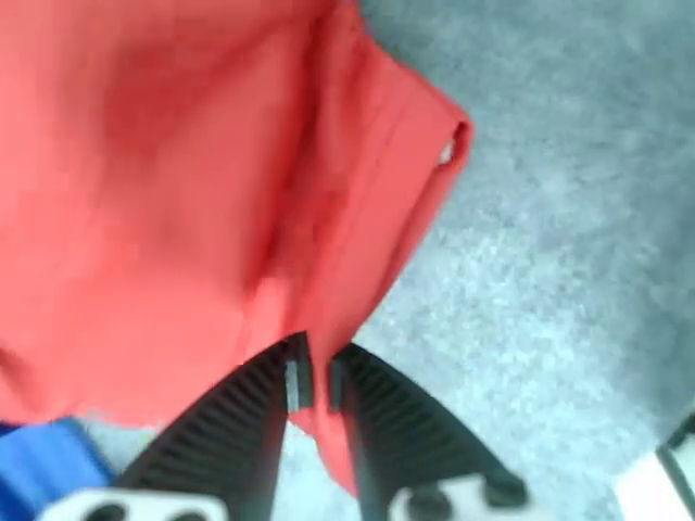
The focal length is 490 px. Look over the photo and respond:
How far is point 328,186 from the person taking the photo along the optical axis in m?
0.124

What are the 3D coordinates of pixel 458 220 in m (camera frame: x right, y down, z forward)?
(0.033, -0.012, 0.143)

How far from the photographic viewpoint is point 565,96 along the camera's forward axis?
13.0 centimetres

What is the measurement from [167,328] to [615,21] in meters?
0.142

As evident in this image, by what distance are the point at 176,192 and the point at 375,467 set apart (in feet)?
0.271

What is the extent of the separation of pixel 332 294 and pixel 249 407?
39mm

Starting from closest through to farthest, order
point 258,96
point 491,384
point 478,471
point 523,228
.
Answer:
point 478,471, point 258,96, point 523,228, point 491,384

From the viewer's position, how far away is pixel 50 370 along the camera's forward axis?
0.139 m

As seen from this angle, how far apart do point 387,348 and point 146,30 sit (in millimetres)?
112

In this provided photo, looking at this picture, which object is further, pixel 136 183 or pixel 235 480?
pixel 136 183

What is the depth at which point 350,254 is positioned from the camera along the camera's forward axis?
0.126 meters

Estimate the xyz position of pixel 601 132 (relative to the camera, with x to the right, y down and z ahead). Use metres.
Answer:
(0.069, -0.035, 0.134)

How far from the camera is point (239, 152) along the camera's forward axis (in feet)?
0.405

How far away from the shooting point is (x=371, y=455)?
90 millimetres

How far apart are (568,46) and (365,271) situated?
0.077m

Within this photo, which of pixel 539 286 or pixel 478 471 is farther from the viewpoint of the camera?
pixel 539 286

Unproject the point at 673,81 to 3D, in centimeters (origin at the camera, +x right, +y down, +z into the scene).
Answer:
(8.6, -4.7, 12.8)

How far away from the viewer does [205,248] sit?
0.131 meters

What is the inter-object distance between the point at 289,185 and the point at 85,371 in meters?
0.079

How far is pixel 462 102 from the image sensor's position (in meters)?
0.131

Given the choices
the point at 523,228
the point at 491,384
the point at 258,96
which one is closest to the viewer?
the point at 258,96

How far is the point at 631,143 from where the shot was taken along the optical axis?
135 mm

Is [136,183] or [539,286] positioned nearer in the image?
[136,183]
